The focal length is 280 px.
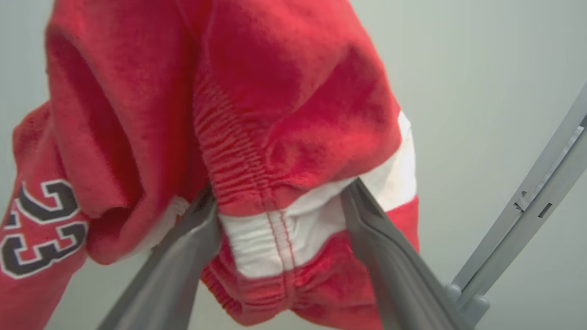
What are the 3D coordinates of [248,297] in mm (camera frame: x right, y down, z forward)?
(-16, 47, 94)

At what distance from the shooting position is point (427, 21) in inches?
21.67

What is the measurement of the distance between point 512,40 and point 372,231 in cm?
62.7

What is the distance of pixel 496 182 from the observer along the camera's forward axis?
0.598 meters

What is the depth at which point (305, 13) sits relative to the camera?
0.244 ft

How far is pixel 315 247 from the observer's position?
9.7 cm

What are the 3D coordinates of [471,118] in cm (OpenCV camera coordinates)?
(36.3, -9.5, 58.1)

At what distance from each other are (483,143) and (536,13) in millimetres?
242

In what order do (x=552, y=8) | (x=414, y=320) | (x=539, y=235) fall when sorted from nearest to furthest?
(x=414, y=320), (x=552, y=8), (x=539, y=235)

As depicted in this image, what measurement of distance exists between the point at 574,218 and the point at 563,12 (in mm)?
393

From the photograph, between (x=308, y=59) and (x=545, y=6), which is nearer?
(x=308, y=59)

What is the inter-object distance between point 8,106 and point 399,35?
773 mm

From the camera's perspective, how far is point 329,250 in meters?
0.101

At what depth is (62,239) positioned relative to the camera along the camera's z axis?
101 millimetres

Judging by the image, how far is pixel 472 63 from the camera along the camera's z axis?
1.806ft

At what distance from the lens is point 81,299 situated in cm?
60.9

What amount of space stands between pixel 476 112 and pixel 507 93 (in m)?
0.059

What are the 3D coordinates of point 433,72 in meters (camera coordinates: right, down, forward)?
(0.282, -0.186, 0.577)

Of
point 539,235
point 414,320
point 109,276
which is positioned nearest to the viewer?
point 414,320

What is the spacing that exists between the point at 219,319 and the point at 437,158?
2.120 ft

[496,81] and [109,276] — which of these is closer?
[496,81]

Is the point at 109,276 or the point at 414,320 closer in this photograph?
the point at 414,320

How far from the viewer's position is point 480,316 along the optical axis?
0.666 metres
